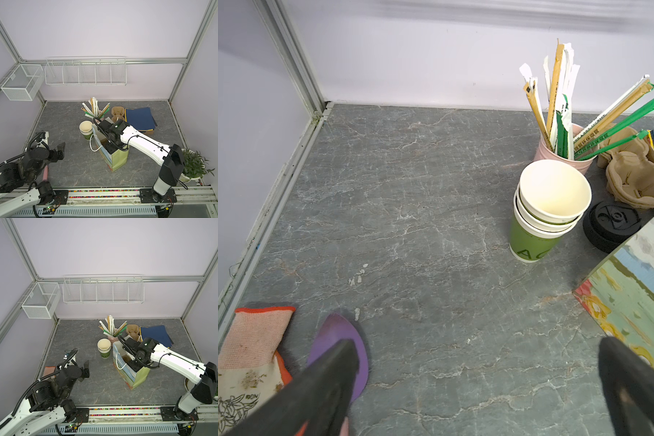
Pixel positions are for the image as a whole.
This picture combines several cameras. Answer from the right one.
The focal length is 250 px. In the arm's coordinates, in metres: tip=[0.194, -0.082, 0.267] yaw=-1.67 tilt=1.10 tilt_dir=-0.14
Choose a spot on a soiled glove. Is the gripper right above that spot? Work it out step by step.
Soiled glove: pixel (244, 358)
Where the gripper would land: (453, 391)
Offset right in the image: about -0.254 m
Offset up in the image: about 0.032 m
Image right, in the arm's axes = (cos(yaw), sin(yaw)) = (cos(-1.67), sin(-1.67)) = (-0.099, -0.995)
Image up, in the arm's axes = (-sin(yaw), cos(yaw)) = (0.995, -0.099)
Move = offset right * image right + offset up * image up = -0.254 * (-0.099, -0.995) + 0.032 * (0.995, -0.099) = (0.057, 0.250) m
Target = tip + move = (0.194, -0.082) + (0.057, 0.250) = (0.251, 0.168) m
Length of the move = sqrt(0.057^2 + 0.250^2) = 0.256 m
Lined up (within 0.02 m)? 0.256 >= 0.02, so no
